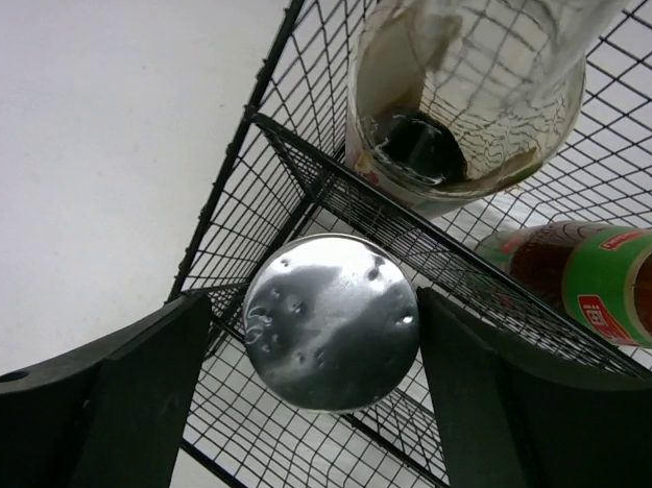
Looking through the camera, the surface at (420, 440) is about 29.6 centimetres away.
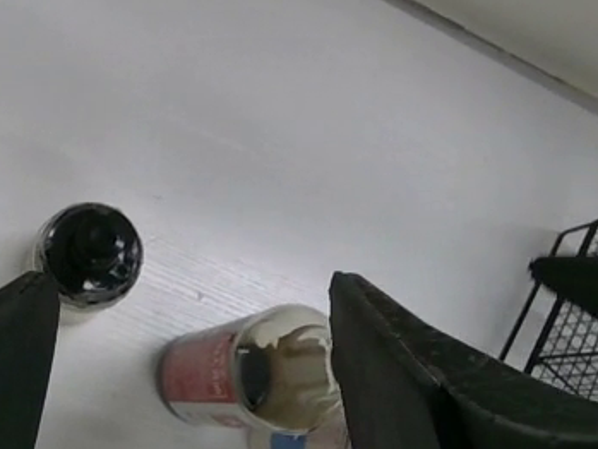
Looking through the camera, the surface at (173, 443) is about 46.1 centimetres away.
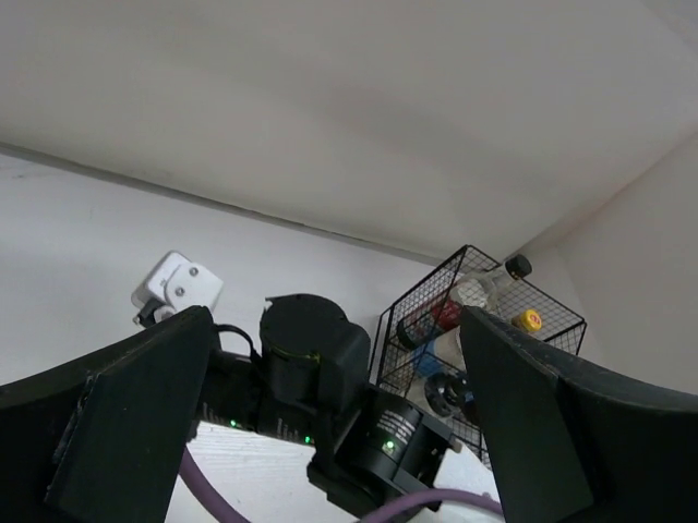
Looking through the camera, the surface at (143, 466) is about 9.8 centimetres away.
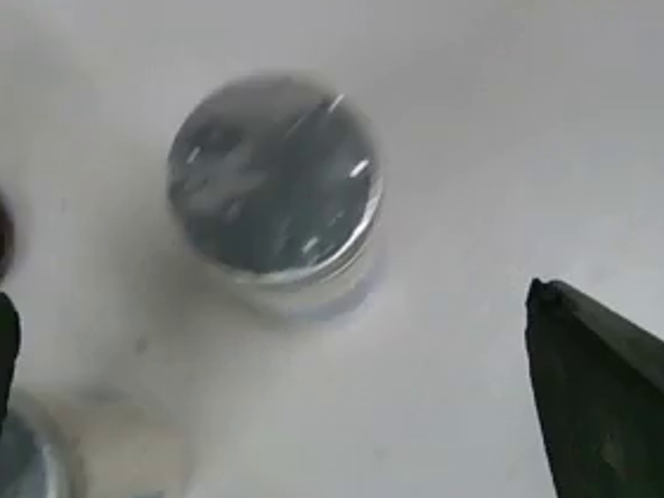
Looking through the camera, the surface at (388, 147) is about 39.3 centimetres away.
